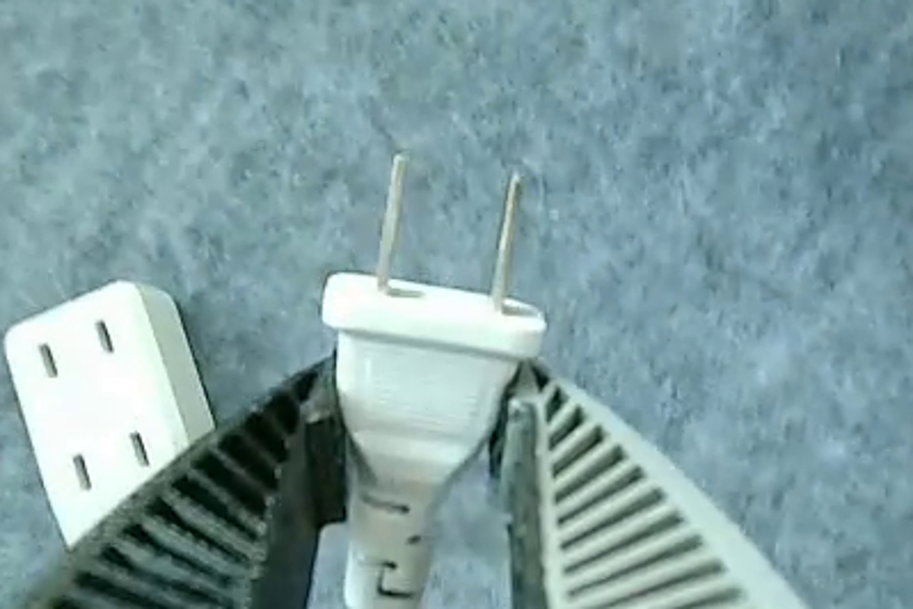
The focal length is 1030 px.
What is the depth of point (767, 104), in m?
0.199
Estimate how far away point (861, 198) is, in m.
0.192
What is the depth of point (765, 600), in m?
0.087
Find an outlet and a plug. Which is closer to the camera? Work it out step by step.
Outlet: pixel (110, 399), depth ≈ 19.3 cm
Plug: pixel (433, 344), depth ≈ 12.3 cm
Compare the depths: 12.3 < 19.3
Closer: plug
